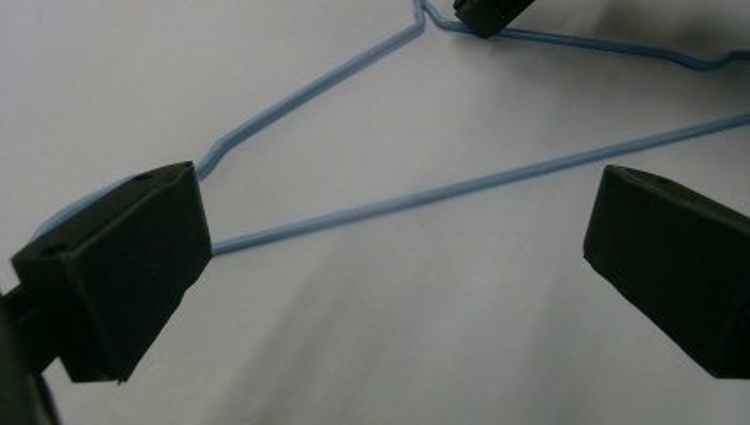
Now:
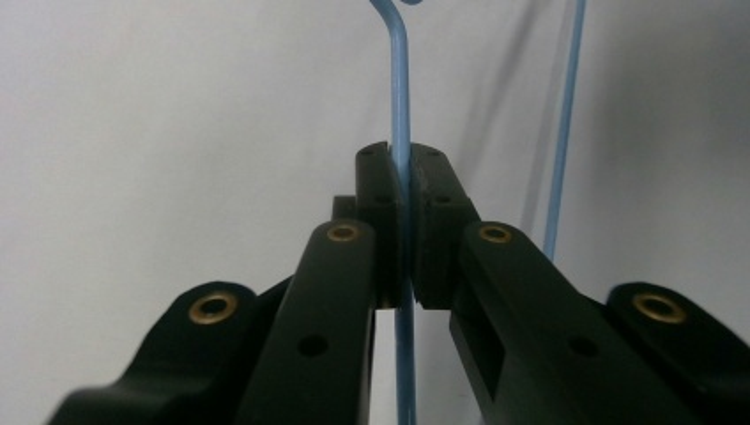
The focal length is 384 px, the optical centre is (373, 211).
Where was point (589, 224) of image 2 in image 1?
[568, 137]
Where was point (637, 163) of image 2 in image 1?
[621, 109]
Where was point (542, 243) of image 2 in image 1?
[524, 138]
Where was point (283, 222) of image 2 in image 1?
[315, 59]
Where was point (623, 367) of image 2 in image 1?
on the gripper
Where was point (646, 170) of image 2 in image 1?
[627, 116]
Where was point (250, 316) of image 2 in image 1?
on the gripper
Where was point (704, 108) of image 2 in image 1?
[688, 90]
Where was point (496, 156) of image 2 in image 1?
[507, 69]
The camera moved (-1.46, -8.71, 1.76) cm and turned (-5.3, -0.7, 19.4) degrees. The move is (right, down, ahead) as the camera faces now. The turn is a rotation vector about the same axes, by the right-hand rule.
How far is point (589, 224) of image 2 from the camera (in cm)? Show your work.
Same point in image 1: (568, 137)
Lens distortion: small
Corrected for the turn = (568, 137) rotated by (5.3, 0.7, -19.4) degrees = (537, 35)
Shift in y = 35 - 224 = -189 px
Pixels from centre = 35 - 211 = -176 px
Depth = (focal length * move down - pixels from centre * move ahead) / shift = (384 * (-8.71) - (-176) * 1.76) / (-189) = (-3344.64 - (-309.76)) / (-189) = -3034.88 / (-189) = 16.1 cm
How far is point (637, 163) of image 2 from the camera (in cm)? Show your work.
Same point in image 1: (621, 109)
Lens distortion: small
Corrected for the turn = (621, 109) rotated by (5.3, 0.7, -19.4) degrees = (581, -13)
Shift in y = -13 - 163 = -176 px
Pixels from centre = -13 - 211 = -224 px
Depth = (focal length * move down - pixels from centre * move ahead) / shift = (384 * (-8.71) - (-224) * 1.76) / (-176) = (-3344.64 - (-394.24)) / (-176) = -2950.4 / (-176) = 16.8 cm
